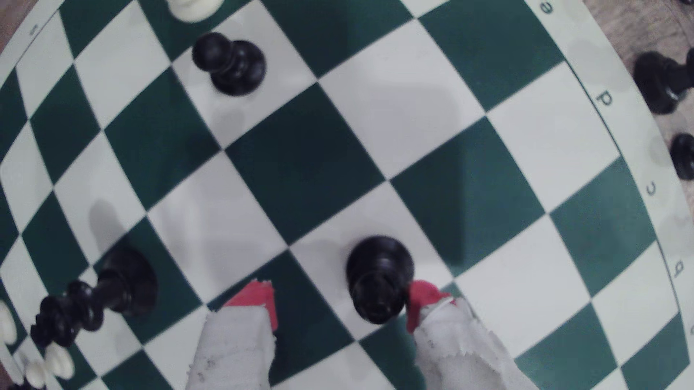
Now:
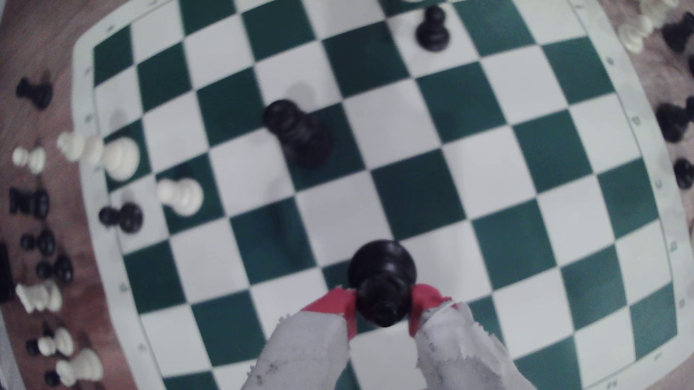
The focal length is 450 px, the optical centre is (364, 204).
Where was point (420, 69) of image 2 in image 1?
[228, 130]
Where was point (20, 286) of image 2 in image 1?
out of view
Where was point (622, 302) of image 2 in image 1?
[610, 365]
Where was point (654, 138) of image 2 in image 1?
[637, 118]
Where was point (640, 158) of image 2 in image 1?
[619, 158]
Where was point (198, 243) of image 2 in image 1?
out of view
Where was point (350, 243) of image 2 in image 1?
out of view
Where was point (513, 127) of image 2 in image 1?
[393, 179]
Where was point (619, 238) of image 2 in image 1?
[597, 291]
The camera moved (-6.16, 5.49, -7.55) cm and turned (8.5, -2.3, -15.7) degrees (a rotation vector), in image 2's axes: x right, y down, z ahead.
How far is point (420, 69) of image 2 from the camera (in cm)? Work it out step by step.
In image 1: (228, 130)
Lens distortion: too large to triangulate
Depth by eye ≈ 21.7 cm
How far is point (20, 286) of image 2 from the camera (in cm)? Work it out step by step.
In image 1: out of view, so can't triangulate
Depth by eye ≈ 19.6 cm
